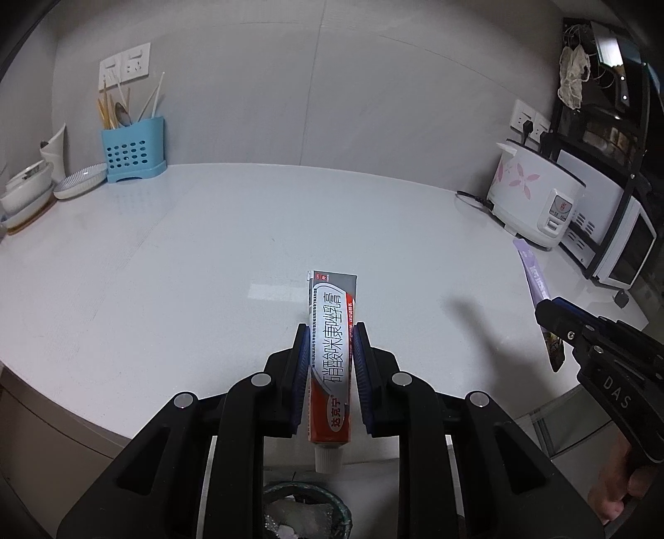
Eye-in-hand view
Q1. Let me know the depth of the blue utensil holder at (x=134, y=150). I need it in cm. Return JSON.
A1. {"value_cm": 37.5}

Q2. What distance separates the white counter at (x=187, y=257) from the camera (cm)? Return JSON.
A2. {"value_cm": 24.8}

Q3. how far away is the point at (x=190, y=173) from the camera in this shot
I need it in cm. Return JSON.
A3. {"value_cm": 44.8}

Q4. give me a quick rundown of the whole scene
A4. A black gripper holds a red, white and grey tube in front of a white counter, with a second gripper at the right holding a slim purple-ended item. At the back left are white dishes and a blue holder with utensils, and at the right are a white rice cooker and a white microwave-like appliance by a black rack. A bin with a plastic bag is partly visible at the bottom.

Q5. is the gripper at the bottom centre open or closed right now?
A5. It's closed on a tube held between its jaws.

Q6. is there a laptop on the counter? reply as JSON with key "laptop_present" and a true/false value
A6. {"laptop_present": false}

Q7. Depth of the white rice cooker at (x=535, y=195) from the viewer (cm)? Return JSON.
A7. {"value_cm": 37.6}

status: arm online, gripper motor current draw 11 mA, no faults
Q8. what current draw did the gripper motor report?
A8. 11 mA

